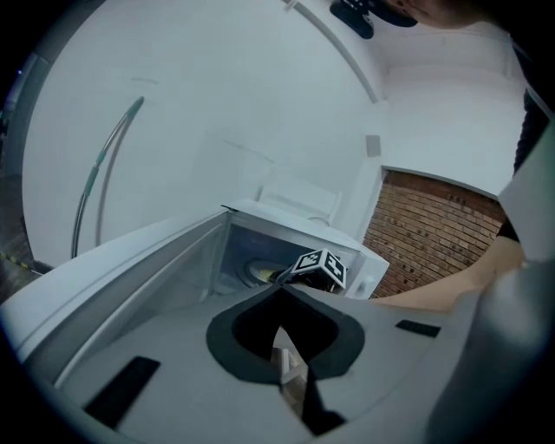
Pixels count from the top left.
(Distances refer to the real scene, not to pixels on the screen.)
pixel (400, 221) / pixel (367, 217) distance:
33.7 centimetres
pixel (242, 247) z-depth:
44.4 centimetres
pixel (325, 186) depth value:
92.8 centimetres
